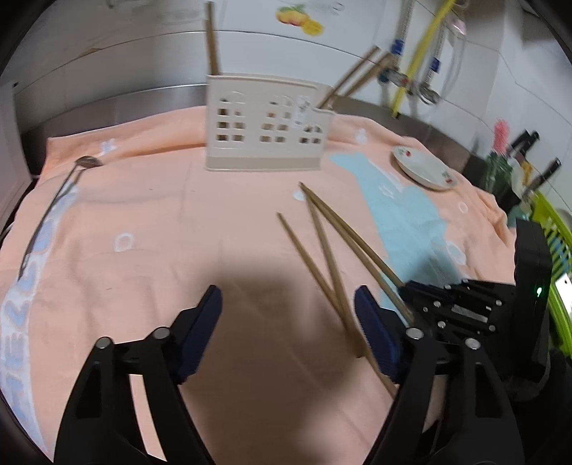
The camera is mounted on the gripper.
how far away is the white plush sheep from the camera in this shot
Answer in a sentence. I don't see any white plush sheep in this image.
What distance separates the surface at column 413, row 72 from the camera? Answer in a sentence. The surface at column 413, row 72 appears at a camera distance of 385 millimetres.
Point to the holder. column 268, row 125
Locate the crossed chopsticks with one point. column 331, row 264
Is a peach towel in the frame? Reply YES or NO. YES
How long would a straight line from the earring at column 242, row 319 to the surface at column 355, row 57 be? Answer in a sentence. I don't see the earring anywhere in the frame.
